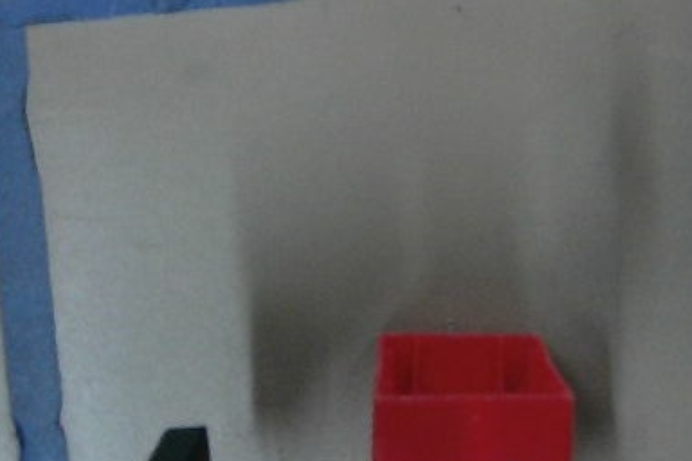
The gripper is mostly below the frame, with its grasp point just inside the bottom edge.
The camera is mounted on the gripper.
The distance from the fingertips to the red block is 0.033 meters.
